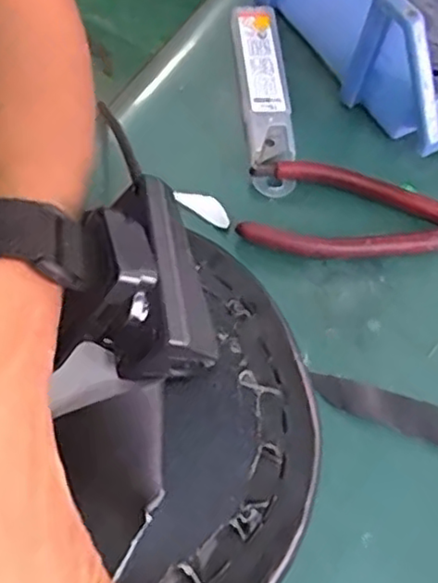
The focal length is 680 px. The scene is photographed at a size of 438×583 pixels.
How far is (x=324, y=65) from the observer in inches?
15.90

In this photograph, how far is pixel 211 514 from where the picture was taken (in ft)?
0.762

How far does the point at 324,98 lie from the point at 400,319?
13.8 cm

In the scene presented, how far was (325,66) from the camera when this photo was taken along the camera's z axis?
40.3 centimetres

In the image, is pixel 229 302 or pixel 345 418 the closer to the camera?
pixel 229 302

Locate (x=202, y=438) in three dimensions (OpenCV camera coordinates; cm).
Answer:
(-0.6, 5.3, 24.4)

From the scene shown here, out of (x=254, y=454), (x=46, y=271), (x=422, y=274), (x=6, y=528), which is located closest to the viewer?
(x=6, y=528)

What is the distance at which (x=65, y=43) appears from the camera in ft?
0.892

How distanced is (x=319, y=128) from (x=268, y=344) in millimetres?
170

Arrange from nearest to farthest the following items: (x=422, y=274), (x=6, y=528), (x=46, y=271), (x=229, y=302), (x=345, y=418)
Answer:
(x=6, y=528)
(x=46, y=271)
(x=229, y=302)
(x=345, y=418)
(x=422, y=274)

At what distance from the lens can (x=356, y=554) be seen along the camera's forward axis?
0.913ft

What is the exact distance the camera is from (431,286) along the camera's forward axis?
1.127 feet

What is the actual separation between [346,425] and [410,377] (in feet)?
0.134

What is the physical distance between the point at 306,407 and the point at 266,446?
2.3 centimetres

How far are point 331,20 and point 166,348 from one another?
244mm

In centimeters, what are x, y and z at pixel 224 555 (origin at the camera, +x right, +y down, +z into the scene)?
(0.2, 8.8, 22.8)

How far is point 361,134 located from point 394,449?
17.9 centimetres

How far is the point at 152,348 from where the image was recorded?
0.227 meters

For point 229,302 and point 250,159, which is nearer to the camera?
point 229,302

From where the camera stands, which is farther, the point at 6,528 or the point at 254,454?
the point at 254,454

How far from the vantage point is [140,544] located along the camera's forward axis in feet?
0.738

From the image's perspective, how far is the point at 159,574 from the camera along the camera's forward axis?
0.221 metres

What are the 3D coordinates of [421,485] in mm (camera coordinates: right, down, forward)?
(86, 82, 292)
